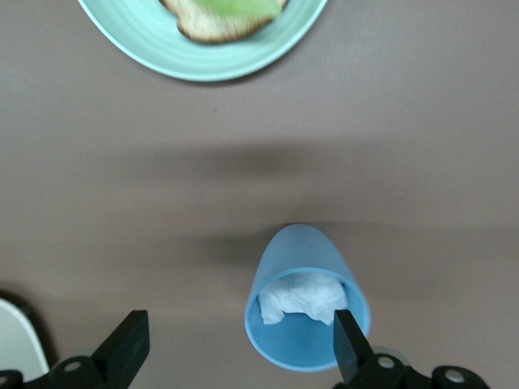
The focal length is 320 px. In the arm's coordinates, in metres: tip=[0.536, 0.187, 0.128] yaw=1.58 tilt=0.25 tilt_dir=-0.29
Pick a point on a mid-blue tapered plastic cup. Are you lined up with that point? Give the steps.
Mid-blue tapered plastic cup: at (298, 344)
Where the gripper would land: (261, 218)
Error right in the image ~ 0.032 m
Error up in the image ~ -0.064 m
Image right, in the arm's axes = (cos(yaw), sin(yaw)) = (cos(1.58), sin(1.58)) = (-0.009, 1.000)
Image up, in the arm's axes = (-sin(yaw), cos(yaw)) = (-1.000, -0.009)
Move = error right * image right + error up * image up = 0.032 * (-0.009, 1.000) + (-0.064) * (-1.000, -0.009) = (0.064, 0.033) m
Goal = tip + move = (0.536, 0.187) + (0.064, 0.033) = (0.600, 0.220) m
Distance to move = sqrt(0.064**2 + 0.033**2) = 0.072 m
Lined up (within 0.02 m)? 0.072 >= 0.02, so no
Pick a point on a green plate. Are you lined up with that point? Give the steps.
Green plate: at (139, 26)
Where the gripper would land: (261, 218)
Error right in the image ~ -0.090 m
Error up in the image ~ 0.162 m
Image right, in the arm's axes = (cos(yaw), sin(yaw)) = (cos(1.58), sin(1.58)) = (-0.009, 1.000)
Image up, in the arm's axes = (-sin(yaw), cos(yaw)) = (-1.000, -0.009)
Move = error right * image right + error up * image up = -0.090 * (-0.009, 1.000) + 0.162 * (-1.000, -0.009) = (-0.161, -0.091) m
Goal = tip + move = (0.536, 0.187) + (-0.161, -0.091) = (0.375, 0.096) m
Distance to move = sqrt((-0.161)**2 + (-0.091)**2) = 0.185 m
Lined up (within 0.02 m)? 0.185 >= 0.02, so no
